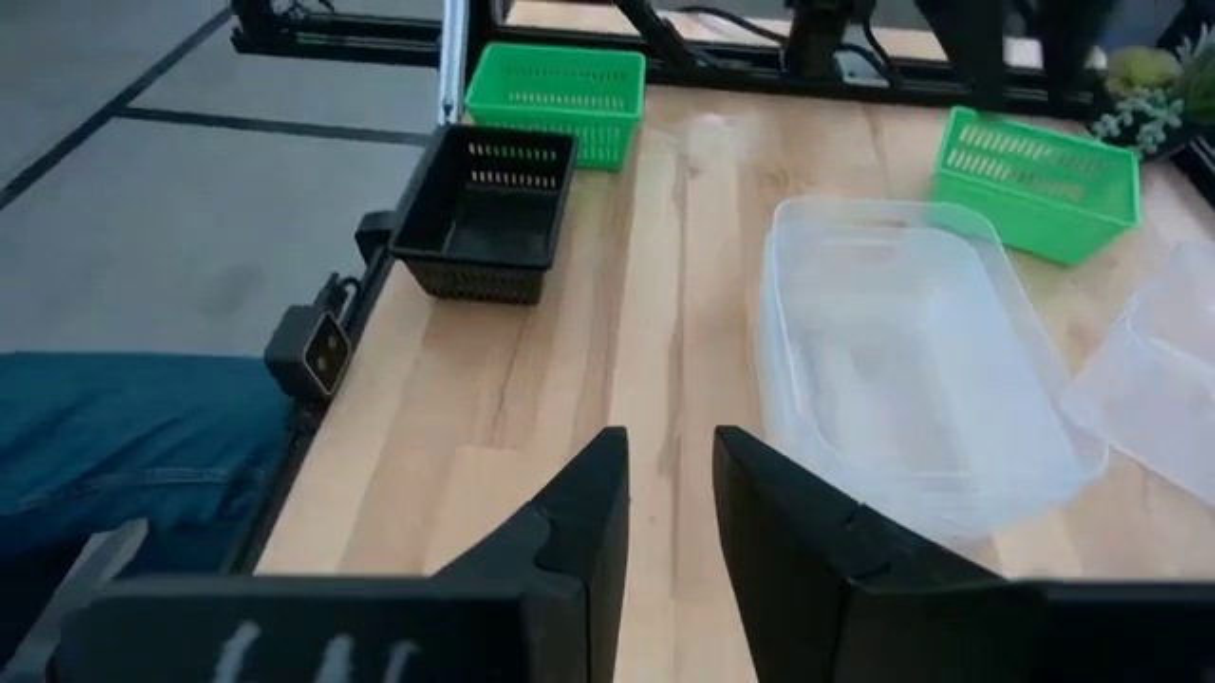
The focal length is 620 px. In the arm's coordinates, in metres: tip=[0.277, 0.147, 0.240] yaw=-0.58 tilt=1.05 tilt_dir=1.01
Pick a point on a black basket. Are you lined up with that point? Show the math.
Black basket: pixel (483, 205)
Spot straight below the gripper: below the picture
Error right in the picture ≈ -0.125 m
Error up in the picture ≈ 0.364 m
Picture right, in the arm's axes = (cos(yaw), sin(yaw)) = (cos(-0.58), sin(-0.58)) = (0.836, -0.548)
Picture up, in the arm's axes = (-sin(yaw), cos(yaw)) = (0.548, 0.836)
Move = error right · picture right + error up · picture up = -0.125 · (0.836, -0.548) + 0.364 · (0.548, 0.836) = (0.095, 0.373) m
Goal = tip + move = (0.277, 0.147) + (0.095, 0.373) = (0.372, 0.520) m
Distance to move = √(0.095² + 0.373²) = 0.385 m
Lined up (within 0.02 m)? 0.385 ≥ 0.02, so no
